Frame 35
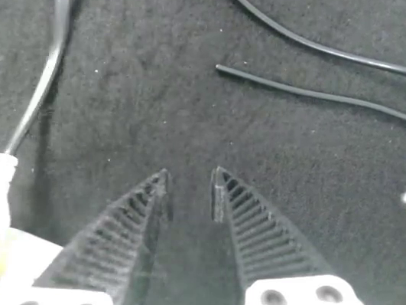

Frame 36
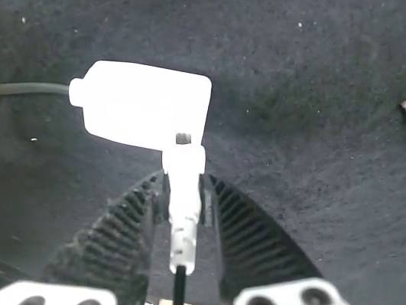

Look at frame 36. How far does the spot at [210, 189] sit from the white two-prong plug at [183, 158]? 1.6 centimetres.
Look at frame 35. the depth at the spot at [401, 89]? 14.4 centimetres.
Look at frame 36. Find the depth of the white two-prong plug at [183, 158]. 12.9 centimetres.
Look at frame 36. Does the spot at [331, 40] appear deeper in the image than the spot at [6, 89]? No.
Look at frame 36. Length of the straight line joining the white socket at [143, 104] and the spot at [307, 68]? 6.6 centimetres.
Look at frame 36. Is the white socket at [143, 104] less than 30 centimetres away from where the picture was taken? Yes.
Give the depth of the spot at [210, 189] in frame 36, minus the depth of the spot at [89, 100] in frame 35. -3.7 centimetres.
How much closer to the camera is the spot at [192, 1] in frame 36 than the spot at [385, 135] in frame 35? 2.4 centimetres.
